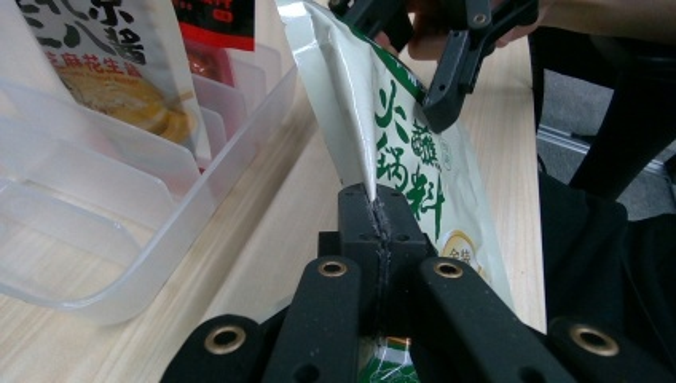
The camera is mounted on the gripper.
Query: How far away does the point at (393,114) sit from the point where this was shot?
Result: 13.4 cm
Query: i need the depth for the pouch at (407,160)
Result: 12.8 cm
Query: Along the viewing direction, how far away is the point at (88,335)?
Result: 17.8 cm
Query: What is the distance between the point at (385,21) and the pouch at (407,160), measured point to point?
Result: 10.7 cm
